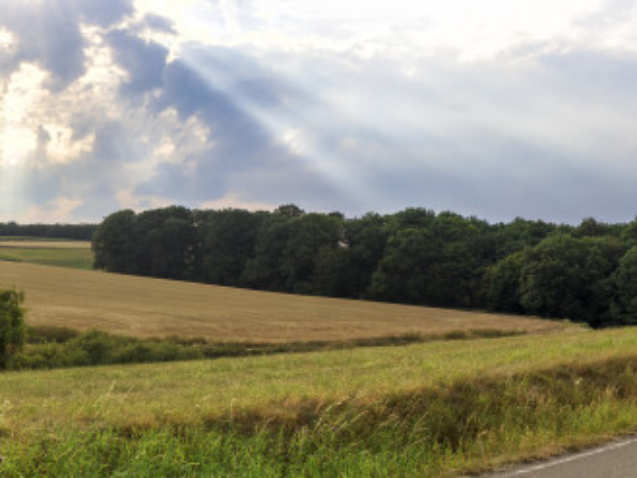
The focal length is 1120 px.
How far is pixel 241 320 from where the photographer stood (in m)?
65.4

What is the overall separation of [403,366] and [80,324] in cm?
4559

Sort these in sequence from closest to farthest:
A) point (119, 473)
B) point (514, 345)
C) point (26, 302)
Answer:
point (119, 473) < point (514, 345) < point (26, 302)

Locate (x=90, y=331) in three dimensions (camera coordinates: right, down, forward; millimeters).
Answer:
(-11771, 4781, 57470)

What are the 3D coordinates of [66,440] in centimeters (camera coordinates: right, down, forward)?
(-194, 155, 858)

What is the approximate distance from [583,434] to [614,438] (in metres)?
0.35

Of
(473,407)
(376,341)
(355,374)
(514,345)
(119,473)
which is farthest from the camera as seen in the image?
(376,341)

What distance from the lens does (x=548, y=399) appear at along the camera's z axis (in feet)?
41.1

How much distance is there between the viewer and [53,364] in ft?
157

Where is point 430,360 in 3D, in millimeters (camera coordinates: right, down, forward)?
(1904, 2073, 19032)

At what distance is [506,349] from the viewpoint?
23204mm

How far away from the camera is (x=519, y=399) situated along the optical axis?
487 inches

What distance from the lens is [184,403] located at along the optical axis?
11.3 m

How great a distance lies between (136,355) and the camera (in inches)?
2004

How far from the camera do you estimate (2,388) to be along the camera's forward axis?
20.4m

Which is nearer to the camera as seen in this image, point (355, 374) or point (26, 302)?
point (355, 374)

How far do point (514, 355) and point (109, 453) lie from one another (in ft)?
35.3

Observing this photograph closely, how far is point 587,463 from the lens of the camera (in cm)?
950

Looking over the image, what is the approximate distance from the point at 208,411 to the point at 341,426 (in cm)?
122

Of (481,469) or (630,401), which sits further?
(630,401)

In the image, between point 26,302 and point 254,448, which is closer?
point 254,448

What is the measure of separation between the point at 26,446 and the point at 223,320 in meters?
56.8

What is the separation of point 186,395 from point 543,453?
4843 millimetres
